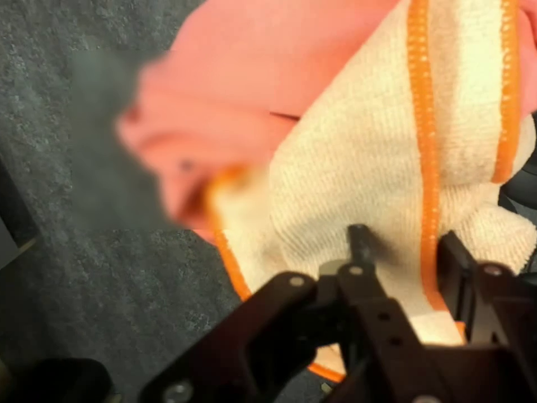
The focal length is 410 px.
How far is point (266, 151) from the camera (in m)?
0.149
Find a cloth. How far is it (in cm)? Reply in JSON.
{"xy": [409, 140], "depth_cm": 13.3}
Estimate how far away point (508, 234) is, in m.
0.153
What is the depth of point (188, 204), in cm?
19.4
